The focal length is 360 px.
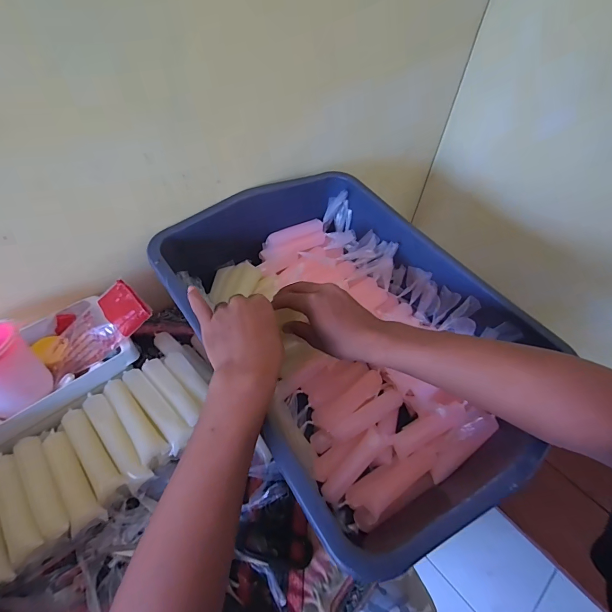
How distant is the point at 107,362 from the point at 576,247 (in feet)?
3.098

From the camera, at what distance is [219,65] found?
1.899 ft

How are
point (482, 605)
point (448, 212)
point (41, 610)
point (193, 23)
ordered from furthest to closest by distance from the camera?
point (448, 212) → point (482, 605) → point (193, 23) → point (41, 610)

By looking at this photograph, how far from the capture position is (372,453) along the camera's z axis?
448 millimetres

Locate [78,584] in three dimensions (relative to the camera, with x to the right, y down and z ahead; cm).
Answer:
(-23.6, 28.9, 37.0)

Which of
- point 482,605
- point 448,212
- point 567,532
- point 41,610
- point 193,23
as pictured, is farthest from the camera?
point 448,212

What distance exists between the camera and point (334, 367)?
514 millimetres

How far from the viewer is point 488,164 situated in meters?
0.980

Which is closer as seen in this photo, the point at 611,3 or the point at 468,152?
the point at 611,3

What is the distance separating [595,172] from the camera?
68.1 cm

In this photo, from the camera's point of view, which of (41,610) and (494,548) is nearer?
(41,610)

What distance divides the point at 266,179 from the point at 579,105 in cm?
61.4

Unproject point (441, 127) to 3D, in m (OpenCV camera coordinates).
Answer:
(0.318, -0.418, 0.837)

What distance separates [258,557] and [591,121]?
89.1 cm

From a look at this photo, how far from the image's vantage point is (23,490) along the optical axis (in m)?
0.370

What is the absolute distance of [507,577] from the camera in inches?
34.73

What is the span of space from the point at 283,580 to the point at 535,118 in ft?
3.250

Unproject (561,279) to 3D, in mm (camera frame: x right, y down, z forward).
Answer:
(625, -65, 873)

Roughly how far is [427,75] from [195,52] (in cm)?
42.5

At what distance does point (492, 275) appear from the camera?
3.582 ft

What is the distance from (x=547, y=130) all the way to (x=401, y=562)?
2.910 ft

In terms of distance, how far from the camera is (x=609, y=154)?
2.084 ft

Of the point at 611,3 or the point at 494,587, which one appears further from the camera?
the point at 494,587
